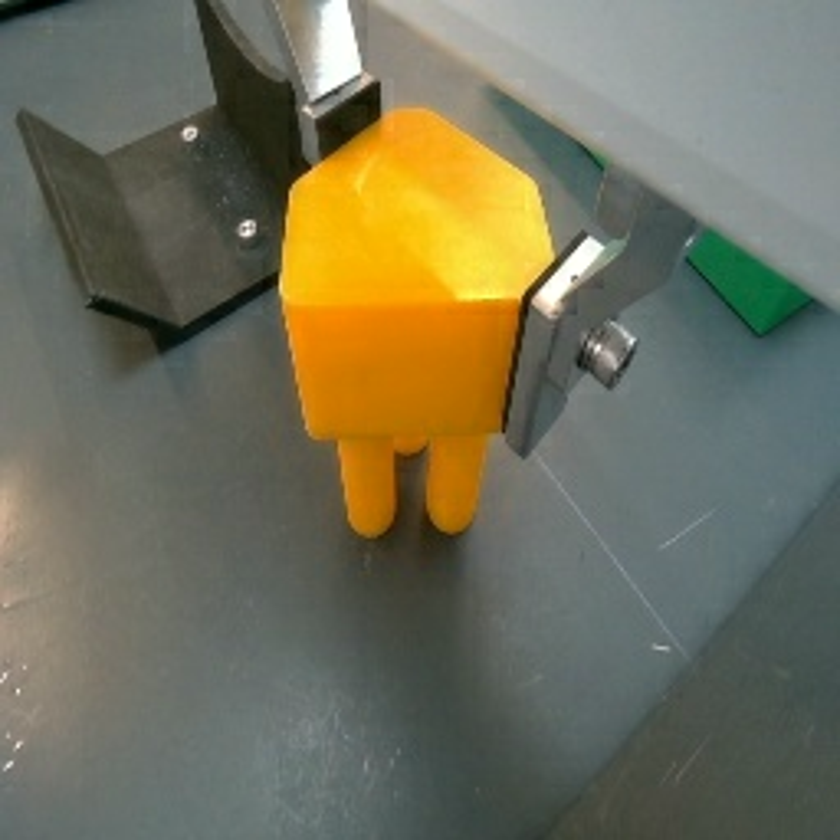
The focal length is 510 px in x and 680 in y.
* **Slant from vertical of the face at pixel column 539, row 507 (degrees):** 90
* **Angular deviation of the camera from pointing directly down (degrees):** 35
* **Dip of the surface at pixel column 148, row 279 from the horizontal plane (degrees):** 50
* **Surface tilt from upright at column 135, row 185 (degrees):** 90
